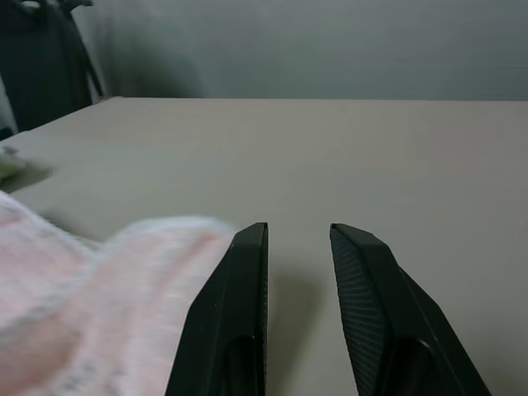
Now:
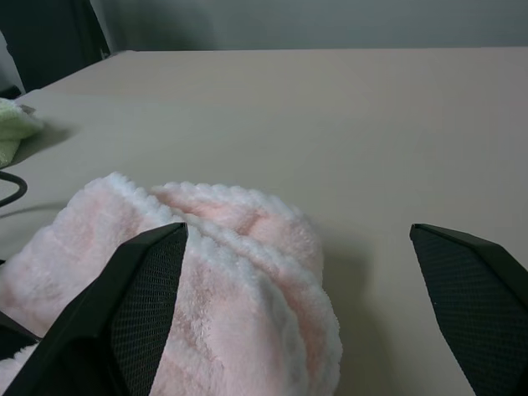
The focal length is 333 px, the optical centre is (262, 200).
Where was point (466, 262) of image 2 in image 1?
on the gripper
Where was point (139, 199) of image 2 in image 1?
moved
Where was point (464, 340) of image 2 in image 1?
on the gripper
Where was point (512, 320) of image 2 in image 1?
on the gripper
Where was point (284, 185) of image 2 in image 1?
hidden
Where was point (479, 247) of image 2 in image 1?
on the gripper
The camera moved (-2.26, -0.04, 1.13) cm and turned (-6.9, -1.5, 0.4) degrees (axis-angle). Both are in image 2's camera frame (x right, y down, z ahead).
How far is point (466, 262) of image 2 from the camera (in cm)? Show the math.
In image 1: it moves with the camera, so can't triangulate
Estimated depth ≈ 7.5 cm
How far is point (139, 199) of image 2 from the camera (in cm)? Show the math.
In image 1: it moved, so can't triangulate
Estimated depth ≈ 16.7 cm
